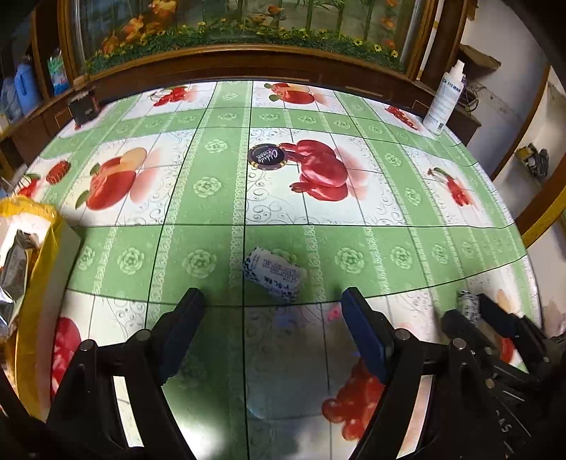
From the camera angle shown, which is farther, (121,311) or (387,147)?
(387,147)

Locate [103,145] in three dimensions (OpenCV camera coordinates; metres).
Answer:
(-0.218, -0.112, 0.203)

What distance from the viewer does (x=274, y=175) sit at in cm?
18.4

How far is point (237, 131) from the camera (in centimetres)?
21.9

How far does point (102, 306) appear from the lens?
10.7 cm

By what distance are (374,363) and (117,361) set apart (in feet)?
0.329

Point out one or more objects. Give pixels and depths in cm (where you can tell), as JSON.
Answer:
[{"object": "round dark snack", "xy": [266, 156], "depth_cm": 19.4}, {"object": "small white-and-blue snack packet", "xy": [274, 274], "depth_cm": 11.2}, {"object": "yellow tray", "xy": [35, 283]}]

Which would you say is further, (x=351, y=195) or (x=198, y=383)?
(x=351, y=195)

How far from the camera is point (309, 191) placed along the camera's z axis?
0.177 meters

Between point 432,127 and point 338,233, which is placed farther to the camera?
point 432,127

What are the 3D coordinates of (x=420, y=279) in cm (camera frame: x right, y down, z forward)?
(11.6, 3.7, 13.9)

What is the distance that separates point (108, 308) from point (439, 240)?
0.275m

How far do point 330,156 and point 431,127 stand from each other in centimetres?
30.0

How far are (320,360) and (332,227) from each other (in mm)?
94

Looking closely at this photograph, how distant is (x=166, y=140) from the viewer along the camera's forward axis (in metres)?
0.206

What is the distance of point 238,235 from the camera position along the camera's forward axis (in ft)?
0.484

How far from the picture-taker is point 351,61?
73.7 centimetres

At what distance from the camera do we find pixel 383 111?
31.0 cm
